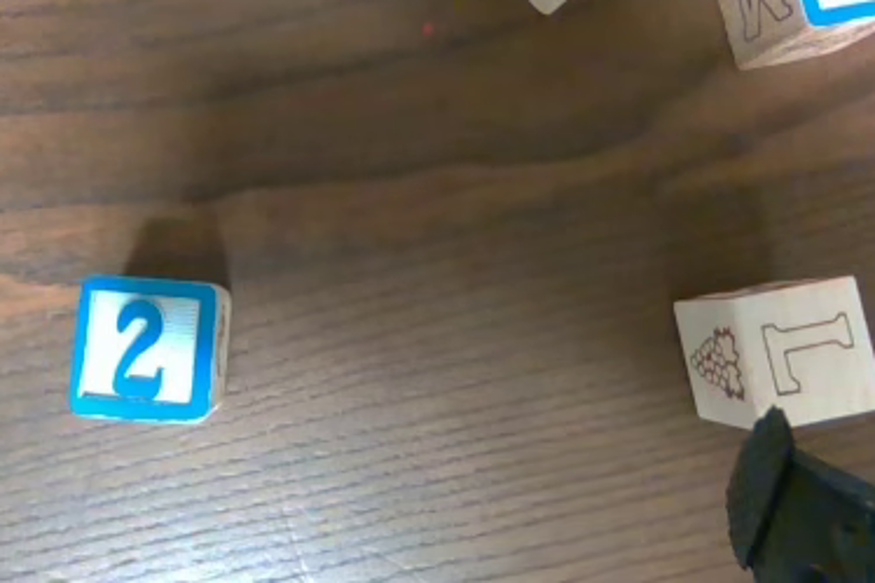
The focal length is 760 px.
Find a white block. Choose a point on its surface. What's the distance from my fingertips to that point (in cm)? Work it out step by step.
Where the fingertips would meet: pixel (332, 531), depth ~ 9.5 cm
White block: pixel (775, 338), depth ~ 16.9 cm
Forward = object depth - fingertip depth = 16.9 - 9.5 = 7.4 cm
Right of the fingertips ~ 9.9 cm
Down from the fingertips ~ -1.6 cm
Distance = sqrt(forward**2 + right**2 + down**2) = sqrt(7.4**2 + 9.9**2 + (-1.6)**2) = 12.5 cm
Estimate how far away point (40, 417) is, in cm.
19.0
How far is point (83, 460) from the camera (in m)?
0.189
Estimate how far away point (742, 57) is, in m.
0.205
